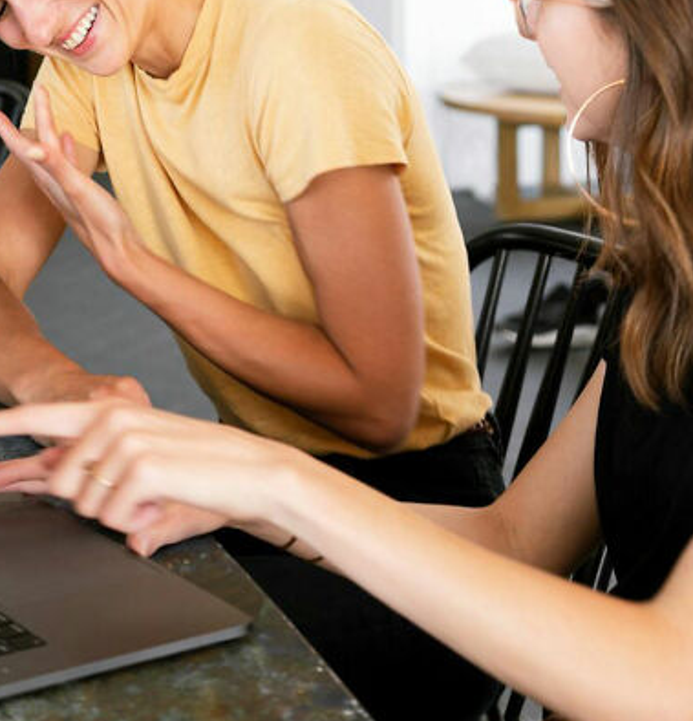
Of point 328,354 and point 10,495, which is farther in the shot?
point 328,354

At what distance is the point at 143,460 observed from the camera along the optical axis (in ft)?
3.38

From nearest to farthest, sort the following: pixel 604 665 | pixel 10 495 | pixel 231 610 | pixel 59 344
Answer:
pixel 604 665, pixel 231 610, pixel 10 495, pixel 59 344

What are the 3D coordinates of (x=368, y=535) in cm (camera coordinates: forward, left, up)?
(101, -1, -10)

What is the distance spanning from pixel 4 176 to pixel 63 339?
2890mm

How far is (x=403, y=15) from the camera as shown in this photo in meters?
6.91

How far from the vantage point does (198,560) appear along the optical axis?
1.26m

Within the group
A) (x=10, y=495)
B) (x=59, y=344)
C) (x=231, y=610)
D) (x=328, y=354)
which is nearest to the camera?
(x=231, y=610)

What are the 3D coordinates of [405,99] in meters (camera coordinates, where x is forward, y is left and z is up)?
(1.80, -0.06, 0.25)

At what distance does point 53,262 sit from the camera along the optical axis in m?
5.98

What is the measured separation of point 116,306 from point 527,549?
3983mm

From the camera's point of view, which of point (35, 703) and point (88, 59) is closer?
point (35, 703)

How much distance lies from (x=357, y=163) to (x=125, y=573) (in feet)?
1.94

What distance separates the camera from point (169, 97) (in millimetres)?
1839

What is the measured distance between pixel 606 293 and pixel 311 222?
0.28 metres

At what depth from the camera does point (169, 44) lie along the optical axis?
72.8 inches

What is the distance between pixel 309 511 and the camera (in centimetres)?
102

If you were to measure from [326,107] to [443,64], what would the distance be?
17.9ft

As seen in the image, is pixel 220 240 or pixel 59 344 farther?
pixel 59 344

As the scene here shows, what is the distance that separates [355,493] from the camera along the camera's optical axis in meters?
1.03

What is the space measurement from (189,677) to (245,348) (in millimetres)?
678

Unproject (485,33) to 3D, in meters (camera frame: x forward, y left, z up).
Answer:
(7.14, -0.54, 1.26)

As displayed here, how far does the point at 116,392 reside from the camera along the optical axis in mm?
1496
